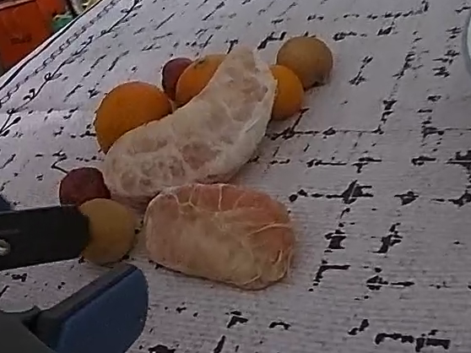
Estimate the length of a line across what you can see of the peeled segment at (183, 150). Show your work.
Real size ≈ 8.2 cm
Edge pixels: (122, 199), (275, 80)
Apparent size = √((275 - 122)² + (199 - 80)²) = 194 px
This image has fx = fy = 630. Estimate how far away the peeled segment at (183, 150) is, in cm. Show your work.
Distance from the camera = focal length · real size / apparent size = 630 · 8.2 / 194 = 26.6 cm
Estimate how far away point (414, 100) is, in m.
0.275
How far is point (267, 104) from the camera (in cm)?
26.8
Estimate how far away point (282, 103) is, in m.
0.284
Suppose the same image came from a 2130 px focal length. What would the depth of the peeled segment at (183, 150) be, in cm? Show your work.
Distance from the camera = focal length · real size / apparent size = 2130 · 8.2 / 194 = 90.0 cm
